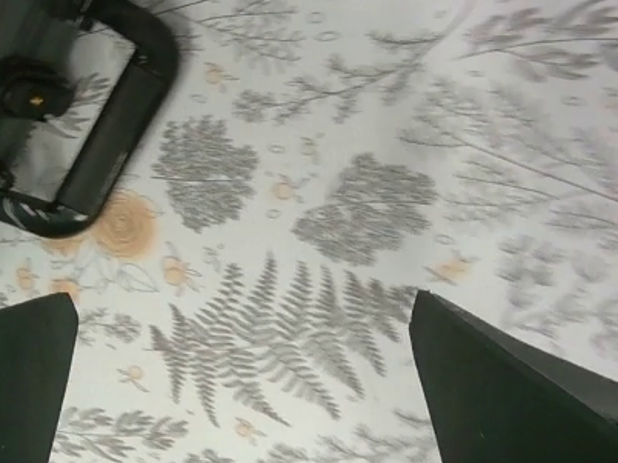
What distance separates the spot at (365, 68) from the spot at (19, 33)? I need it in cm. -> ~17.0 cm
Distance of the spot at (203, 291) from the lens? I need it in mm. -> ~343 mm
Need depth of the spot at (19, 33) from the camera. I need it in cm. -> ~27.0 cm
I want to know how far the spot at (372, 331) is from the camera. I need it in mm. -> ~334 mm
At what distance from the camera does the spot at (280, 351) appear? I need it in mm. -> ~343 mm
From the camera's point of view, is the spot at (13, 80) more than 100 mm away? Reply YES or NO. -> YES
